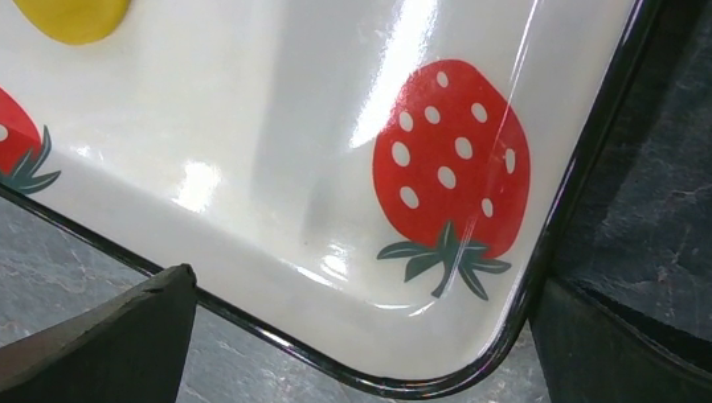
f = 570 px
[request] point (258, 94) further than 9 cm from cam
Return a boolean.
[reply] True
[request] Compare point (82, 115) with point (363, 138): which one is closer to the camera? Answer in a sentence.
[reply] It looks like point (363, 138) is nearer.
[request] Point (250, 225) or point (537, 11), farther from camera? Answer in a sentence.
[reply] Point (250, 225) sits farther back.
[request] Hey, which is nearer the camera, point (89, 50) or point (430, 280)? Answer in a sentence.
[reply] Point (430, 280) is nearer.
